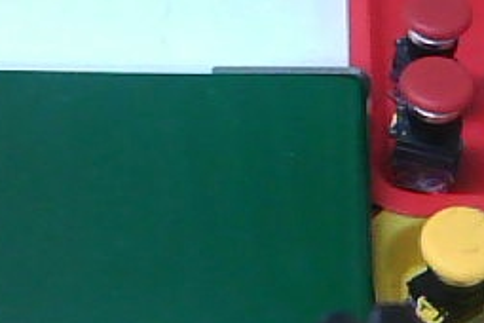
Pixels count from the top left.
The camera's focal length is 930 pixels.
the red button located at (x=435, y=84) span across (metres): 0.037
estimated depth of the red button located at (x=435, y=84) (metres): 0.462
distance camera to the yellow button located at (x=462, y=236) (metres): 0.407
